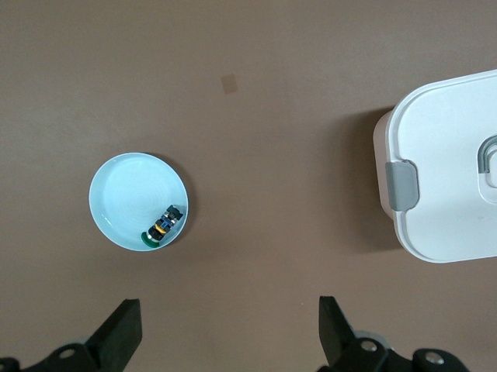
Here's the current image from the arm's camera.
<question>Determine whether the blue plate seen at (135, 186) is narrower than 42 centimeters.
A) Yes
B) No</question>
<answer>A</answer>
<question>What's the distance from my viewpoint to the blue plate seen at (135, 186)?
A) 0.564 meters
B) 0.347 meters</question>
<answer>A</answer>
